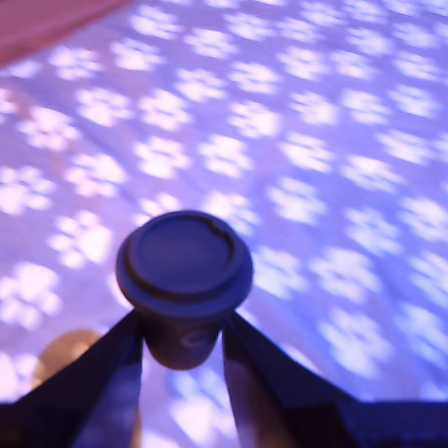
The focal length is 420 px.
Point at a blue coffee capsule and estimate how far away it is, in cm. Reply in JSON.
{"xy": [183, 281], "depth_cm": 9.9}
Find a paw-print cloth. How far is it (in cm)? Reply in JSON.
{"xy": [329, 140], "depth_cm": 28.8}
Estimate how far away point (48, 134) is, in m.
0.26
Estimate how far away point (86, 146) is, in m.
0.26
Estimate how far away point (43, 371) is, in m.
0.20
